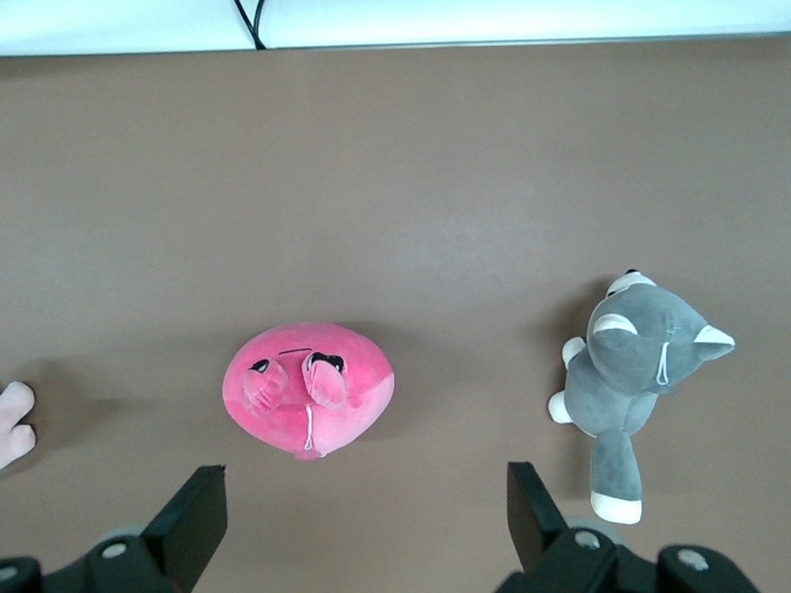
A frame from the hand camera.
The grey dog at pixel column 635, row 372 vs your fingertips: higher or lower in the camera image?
higher

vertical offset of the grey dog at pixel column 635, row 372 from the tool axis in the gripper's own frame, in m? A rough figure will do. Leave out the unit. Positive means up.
-0.05

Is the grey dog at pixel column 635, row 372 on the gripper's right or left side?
right

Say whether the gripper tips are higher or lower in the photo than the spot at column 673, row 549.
higher

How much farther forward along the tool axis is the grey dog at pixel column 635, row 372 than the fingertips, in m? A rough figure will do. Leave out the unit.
0.31

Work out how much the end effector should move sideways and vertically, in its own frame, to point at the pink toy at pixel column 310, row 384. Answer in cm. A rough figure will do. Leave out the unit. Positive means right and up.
-7, -5

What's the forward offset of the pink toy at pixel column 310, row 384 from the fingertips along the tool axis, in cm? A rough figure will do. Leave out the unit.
28

